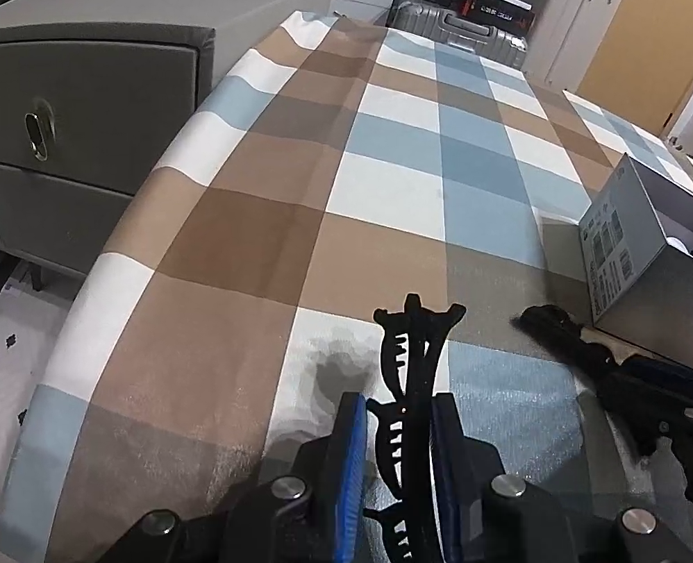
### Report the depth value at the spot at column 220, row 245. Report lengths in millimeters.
186 millimeters or so.

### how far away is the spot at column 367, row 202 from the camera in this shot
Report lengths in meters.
Close to 0.227 meters.

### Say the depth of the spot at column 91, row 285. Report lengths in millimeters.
The camera is 154 millimeters from the spot at column 91, row 285.

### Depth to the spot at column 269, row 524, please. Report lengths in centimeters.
Close to 6.7 centimeters.

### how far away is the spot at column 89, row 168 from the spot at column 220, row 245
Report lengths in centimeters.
Roughly 29.9 centimeters in a straight line.

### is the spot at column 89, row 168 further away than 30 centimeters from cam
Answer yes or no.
yes

